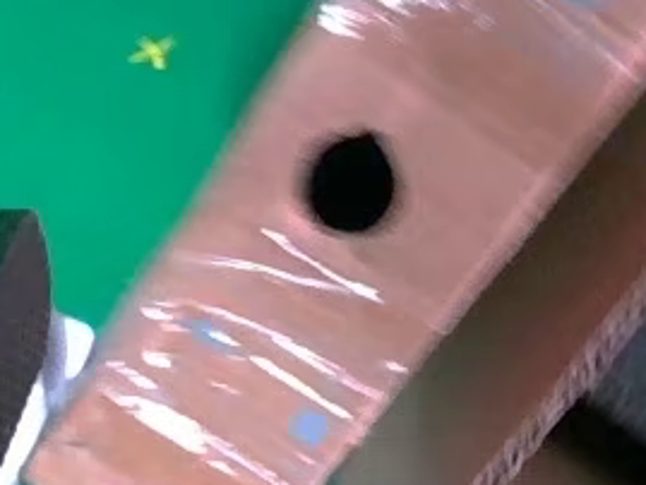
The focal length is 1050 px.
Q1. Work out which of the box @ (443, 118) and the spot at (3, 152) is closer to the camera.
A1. box @ (443, 118)

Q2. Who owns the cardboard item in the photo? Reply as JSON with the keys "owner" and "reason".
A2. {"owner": null, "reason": "The photo can't tell who owns it."}

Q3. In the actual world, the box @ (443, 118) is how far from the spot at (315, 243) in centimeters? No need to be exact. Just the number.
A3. 3

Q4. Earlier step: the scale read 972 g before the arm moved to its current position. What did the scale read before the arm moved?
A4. The scale read 972 g.

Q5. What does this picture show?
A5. It shows a close view of a pinkish-brown cardboard piece with a dark round hole and shiny clear tape or film, against a green surface with a small yellow mark.

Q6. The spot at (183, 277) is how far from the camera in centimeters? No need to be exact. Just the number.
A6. 19

